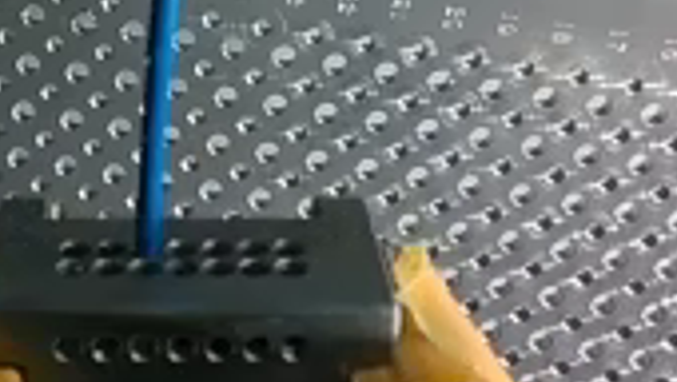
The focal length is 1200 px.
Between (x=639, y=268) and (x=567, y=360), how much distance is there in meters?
0.048

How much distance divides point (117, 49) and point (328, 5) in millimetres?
84

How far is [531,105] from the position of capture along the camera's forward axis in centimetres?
47.4

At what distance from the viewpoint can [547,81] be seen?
47.1 cm

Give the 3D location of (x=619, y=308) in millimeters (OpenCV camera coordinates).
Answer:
(110, 46, 503)

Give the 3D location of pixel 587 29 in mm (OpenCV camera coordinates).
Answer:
(92, -61, 464)

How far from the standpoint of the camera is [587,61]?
0.469 m

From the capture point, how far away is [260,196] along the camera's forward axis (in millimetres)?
485

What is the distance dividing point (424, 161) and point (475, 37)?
52 millimetres

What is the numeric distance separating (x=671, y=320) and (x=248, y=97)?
0.190 meters

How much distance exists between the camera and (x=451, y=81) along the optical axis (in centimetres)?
47.0

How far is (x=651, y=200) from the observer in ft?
1.601

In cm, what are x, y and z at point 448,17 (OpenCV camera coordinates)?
(4.1, -6.6, 46.1)

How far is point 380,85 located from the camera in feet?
1.541

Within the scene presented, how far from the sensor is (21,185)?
48.0 centimetres

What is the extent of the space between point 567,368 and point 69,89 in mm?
232

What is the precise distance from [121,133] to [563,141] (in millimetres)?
172

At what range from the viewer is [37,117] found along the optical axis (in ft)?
1.543
